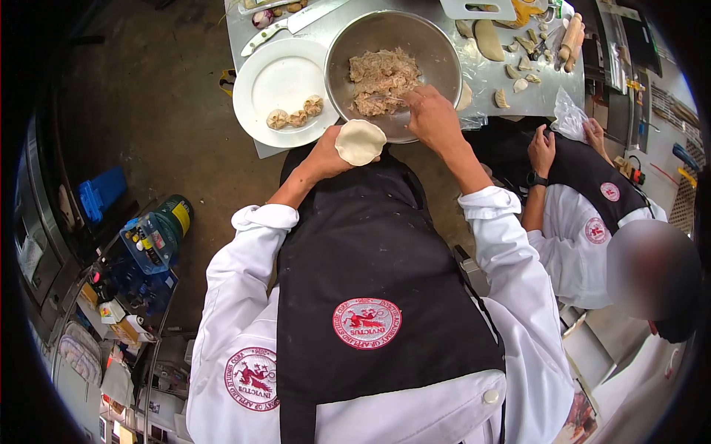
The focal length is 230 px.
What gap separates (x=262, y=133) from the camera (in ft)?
1.484

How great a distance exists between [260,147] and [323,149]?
22.1 cm

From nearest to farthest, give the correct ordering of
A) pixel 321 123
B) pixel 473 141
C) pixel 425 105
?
1. pixel 425 105
2. pixel 321 123
3. pixel 473 141

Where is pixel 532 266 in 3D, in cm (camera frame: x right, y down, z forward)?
(24.0, 6.2, 25.9)

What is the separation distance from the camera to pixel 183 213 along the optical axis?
3.876 feet

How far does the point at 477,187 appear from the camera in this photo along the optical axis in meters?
0.343

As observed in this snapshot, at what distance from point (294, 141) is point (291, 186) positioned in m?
0.178

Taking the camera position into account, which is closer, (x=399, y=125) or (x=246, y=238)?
(x=246, y=238)

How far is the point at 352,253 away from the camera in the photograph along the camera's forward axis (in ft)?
0.864

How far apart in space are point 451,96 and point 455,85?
2.9 centimetres

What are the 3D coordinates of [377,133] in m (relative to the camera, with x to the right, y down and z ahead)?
(0.020, -0.156, 0.377)

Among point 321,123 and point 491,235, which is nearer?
point 491,235

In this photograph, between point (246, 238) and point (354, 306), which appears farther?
point (246, 238)

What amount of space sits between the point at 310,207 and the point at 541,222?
25.27 inches

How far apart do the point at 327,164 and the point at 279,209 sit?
0.361 feet

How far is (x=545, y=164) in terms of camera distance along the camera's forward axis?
19.26 inches

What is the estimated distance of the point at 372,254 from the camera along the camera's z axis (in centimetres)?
27.1

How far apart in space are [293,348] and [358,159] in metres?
0.309

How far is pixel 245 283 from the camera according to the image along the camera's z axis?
29.4 cm

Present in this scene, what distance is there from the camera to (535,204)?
1.674 feet

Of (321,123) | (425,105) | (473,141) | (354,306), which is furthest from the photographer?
(473,141)

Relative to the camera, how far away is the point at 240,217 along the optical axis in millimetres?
349

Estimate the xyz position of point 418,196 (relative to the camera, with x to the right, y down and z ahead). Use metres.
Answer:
(0.133, -0.066, 0.558)
